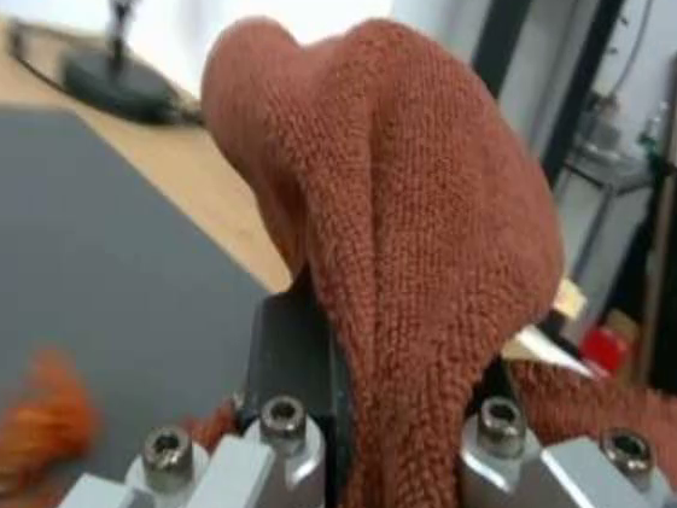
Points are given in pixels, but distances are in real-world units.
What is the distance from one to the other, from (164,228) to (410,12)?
15.49 inches

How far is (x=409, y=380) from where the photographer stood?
0.100 metres

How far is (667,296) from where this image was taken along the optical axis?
237.2cm

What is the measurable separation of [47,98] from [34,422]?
48.3 cm

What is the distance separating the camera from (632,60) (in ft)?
7.706

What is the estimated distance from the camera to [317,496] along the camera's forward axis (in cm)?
9.0

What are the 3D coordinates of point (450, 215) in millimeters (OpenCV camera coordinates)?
(22, -6, 118)

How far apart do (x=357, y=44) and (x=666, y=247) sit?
8.401 ft

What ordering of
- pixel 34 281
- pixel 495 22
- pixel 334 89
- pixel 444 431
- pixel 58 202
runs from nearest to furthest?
pixel 444 431, pixel 334 89, pixel 34 281, pixel 58 202, pixel 495 22

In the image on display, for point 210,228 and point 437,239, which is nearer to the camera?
point 437,239

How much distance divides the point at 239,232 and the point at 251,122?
1.500ft

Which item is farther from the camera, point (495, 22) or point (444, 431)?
point (495, 22)

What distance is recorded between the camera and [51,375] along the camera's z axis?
0.332 metres

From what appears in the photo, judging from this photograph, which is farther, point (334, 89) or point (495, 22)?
point (495, 22)

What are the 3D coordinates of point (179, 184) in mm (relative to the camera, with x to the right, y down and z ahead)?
(-172, -56, 624)

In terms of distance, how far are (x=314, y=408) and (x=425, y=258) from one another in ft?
0.105

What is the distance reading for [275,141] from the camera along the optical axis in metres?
0.131

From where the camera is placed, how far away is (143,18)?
0.939 meters

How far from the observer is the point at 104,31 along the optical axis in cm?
99.0

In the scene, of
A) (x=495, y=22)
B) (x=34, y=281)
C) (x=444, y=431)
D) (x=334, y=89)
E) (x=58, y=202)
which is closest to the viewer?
(x=444, y=431)

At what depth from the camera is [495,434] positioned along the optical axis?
0.089 m

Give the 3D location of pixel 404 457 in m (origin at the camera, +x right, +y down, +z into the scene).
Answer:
(0.010, 0.024, 0.093)

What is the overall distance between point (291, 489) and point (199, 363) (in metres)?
0.326
